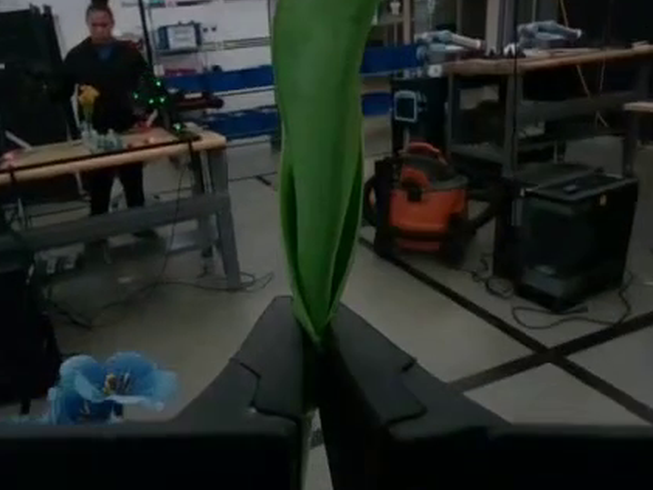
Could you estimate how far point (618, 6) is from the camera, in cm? about 418.8 cm
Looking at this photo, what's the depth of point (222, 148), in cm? about 242.1 cm
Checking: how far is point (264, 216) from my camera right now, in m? about 3.757 m
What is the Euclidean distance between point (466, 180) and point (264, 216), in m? about 1.488 m
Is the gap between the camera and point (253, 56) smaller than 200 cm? no
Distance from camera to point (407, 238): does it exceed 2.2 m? yes
